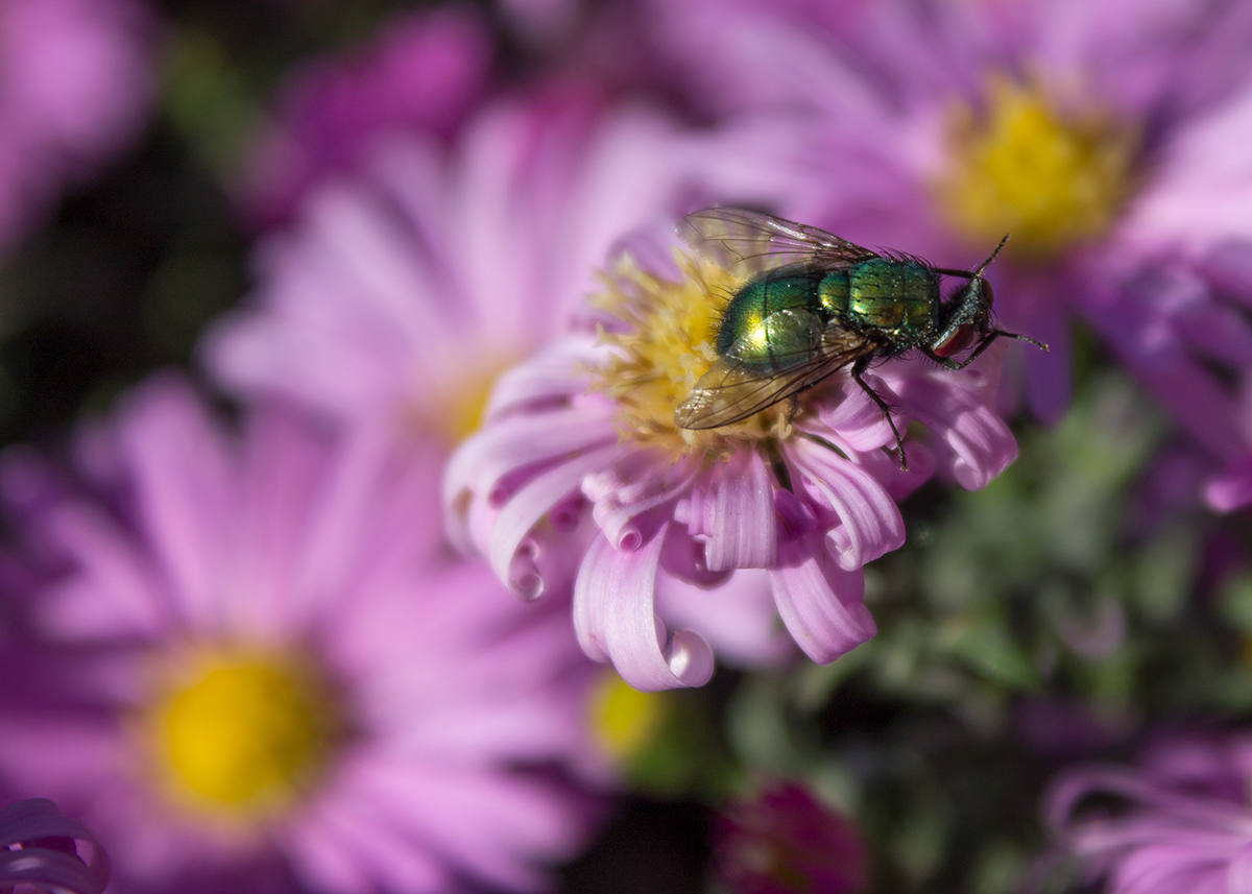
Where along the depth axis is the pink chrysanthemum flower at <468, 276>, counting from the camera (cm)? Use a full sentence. In camera coordinates, the pink chrysanthemum flower at <468, 276> has a depth of 7.8 cm.
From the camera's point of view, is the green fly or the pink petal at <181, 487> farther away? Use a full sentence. Depth comparison of the pink petal at <181, 487> and the green fly: the farther is the pink petal.
